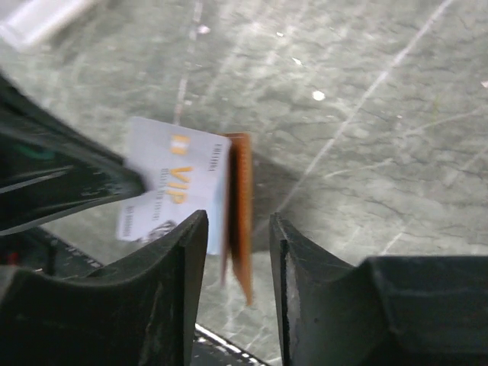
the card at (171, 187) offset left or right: left by 43 millimeters
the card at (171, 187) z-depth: 178 millimeters
